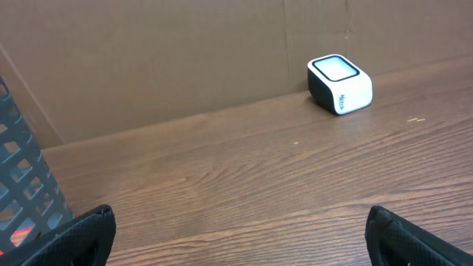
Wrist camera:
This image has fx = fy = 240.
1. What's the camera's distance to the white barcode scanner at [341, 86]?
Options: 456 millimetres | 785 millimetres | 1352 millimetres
456 millimetres
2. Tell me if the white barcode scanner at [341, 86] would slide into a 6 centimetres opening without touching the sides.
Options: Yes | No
No
